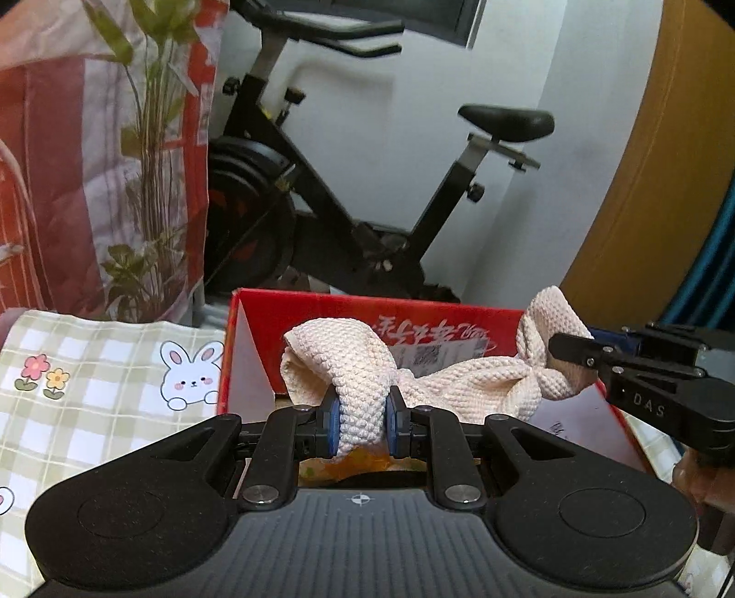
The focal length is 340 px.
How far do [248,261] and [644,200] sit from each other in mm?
1023

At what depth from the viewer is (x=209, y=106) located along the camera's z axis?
61.6cm

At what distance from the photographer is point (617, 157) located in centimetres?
53.4

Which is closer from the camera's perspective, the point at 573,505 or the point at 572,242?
the point at 573,505

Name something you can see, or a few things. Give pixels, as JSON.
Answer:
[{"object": "cream waffle-knit cloth", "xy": [464, 384]}, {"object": "red cardboard box", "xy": [322, 313]}]

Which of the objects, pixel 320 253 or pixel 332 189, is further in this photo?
pixel 332 189

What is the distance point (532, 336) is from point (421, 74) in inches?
39.09

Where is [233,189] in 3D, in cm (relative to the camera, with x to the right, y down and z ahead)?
(-34.3, -32.7, 83.6)

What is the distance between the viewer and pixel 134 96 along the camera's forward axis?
381 mm

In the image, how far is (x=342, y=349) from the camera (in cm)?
14.6

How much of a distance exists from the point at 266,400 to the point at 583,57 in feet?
3.65

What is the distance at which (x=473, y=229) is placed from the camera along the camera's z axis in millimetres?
1169

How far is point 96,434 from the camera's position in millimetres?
227

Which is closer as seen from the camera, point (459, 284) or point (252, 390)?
point (252, 390)

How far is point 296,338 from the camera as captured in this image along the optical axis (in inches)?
6.00

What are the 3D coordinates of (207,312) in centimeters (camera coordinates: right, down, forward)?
(-46.0, 0.2, 95.7)

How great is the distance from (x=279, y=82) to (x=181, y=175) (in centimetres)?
54.8

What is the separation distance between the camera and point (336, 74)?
0.89m
